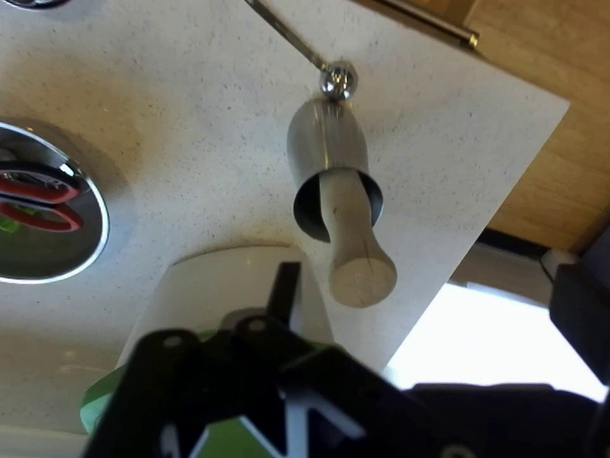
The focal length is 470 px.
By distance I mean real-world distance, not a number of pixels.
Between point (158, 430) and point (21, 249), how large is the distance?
0.557 metres

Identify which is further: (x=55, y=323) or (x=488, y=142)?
(x=55, y=323)

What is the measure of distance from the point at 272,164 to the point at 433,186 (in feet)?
0.679

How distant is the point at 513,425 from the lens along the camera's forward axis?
0.274 feet

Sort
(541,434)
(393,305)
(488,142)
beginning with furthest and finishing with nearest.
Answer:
(393,305), (488,142), (541,434)

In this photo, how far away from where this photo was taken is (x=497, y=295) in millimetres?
1641

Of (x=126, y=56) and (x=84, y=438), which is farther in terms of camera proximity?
(x=84, y=438)

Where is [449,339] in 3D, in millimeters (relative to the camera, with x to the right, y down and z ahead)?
(439, 335, 1387)

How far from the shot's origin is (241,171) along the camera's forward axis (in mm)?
561

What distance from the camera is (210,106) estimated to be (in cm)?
51.2

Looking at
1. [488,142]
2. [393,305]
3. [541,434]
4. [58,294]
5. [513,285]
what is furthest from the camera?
[513,285]

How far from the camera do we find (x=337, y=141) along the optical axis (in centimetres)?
44.9

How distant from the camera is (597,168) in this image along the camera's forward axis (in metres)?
1.683

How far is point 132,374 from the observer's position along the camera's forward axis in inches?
3.91

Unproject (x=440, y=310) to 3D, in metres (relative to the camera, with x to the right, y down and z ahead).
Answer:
(0.438, 0.264, 1.475)

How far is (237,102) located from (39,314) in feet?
1.382

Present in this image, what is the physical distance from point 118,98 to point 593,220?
190.1 cm

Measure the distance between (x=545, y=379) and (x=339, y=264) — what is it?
1.343m

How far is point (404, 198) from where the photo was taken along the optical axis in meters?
0.600

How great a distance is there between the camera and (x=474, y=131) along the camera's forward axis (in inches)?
21.58

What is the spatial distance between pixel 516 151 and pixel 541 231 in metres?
1.470

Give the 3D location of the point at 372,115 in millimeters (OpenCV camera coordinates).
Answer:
(78, -130, 529)

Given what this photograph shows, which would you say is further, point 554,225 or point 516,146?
point 554,225
